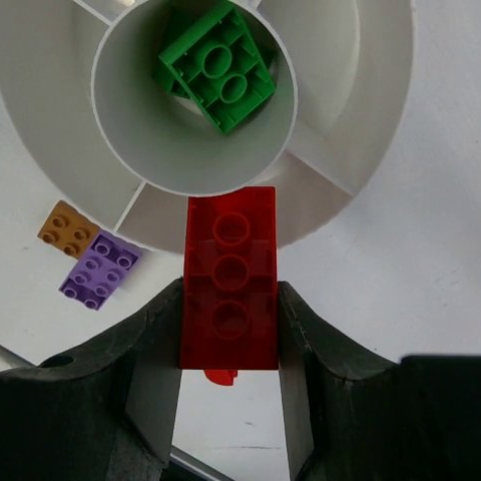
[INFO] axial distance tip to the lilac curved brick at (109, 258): 7.4cm
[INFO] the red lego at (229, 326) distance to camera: 12.9cm
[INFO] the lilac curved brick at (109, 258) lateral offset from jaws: left 8.5cm
